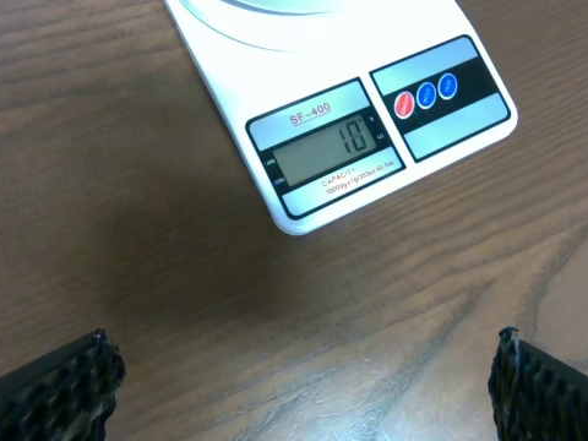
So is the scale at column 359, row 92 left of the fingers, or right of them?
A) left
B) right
B
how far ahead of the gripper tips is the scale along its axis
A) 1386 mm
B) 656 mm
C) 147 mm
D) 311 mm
C
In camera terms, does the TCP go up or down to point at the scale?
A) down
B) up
B
